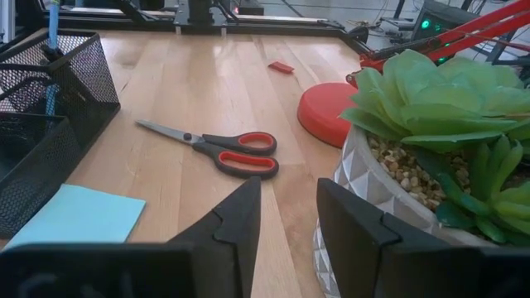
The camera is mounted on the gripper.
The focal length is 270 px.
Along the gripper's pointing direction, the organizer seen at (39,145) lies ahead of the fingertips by 11.5 cm.
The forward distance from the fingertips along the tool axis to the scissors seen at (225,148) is 20.1 cm.
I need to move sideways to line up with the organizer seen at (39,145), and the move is 20.2 cm to the left.
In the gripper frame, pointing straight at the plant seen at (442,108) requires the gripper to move up.
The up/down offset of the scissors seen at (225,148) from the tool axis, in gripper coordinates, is 5.5 cm down.
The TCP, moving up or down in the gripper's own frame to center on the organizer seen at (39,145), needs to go 2.0 cm down.
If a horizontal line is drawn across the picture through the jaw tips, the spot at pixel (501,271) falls below it.
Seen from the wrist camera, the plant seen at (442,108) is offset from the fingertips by 6.5 cm to the right.
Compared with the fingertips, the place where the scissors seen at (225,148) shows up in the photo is higher.
